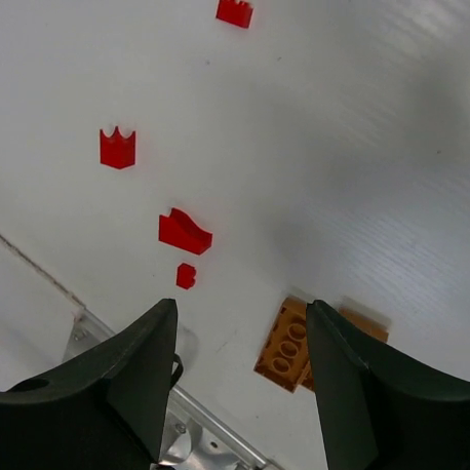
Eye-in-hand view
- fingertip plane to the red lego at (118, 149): 0.138 m
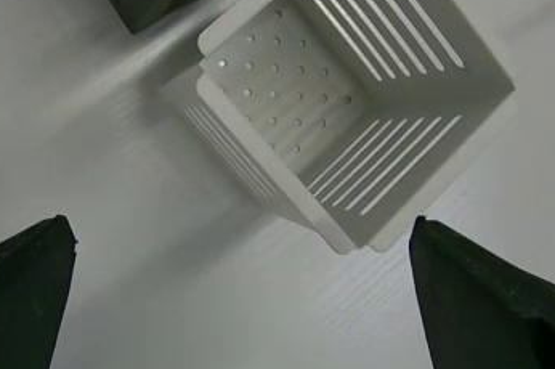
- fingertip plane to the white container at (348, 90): 0.133 m
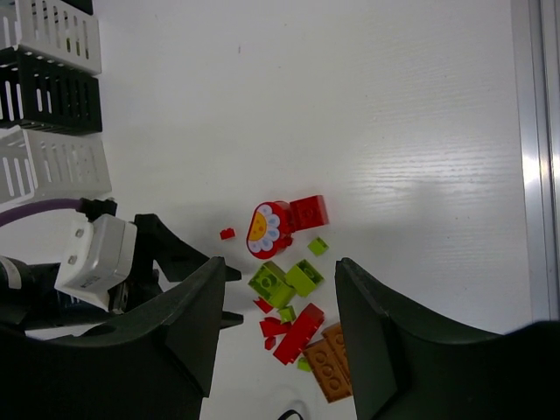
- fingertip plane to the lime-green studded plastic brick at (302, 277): 0.102 m
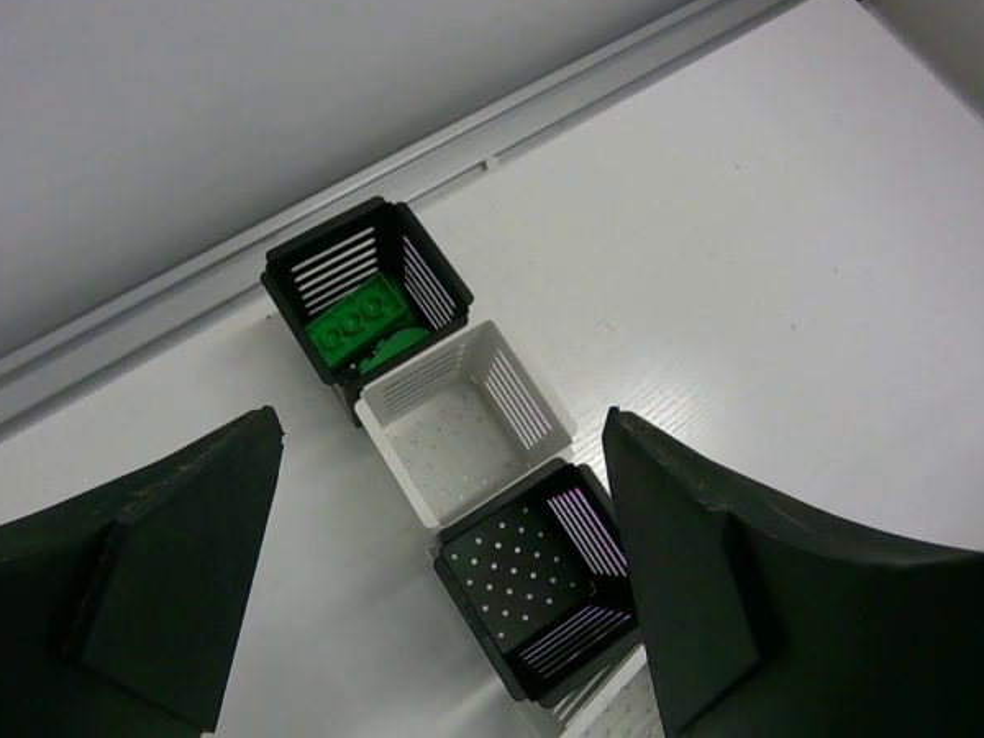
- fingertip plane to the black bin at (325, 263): 0.182 m
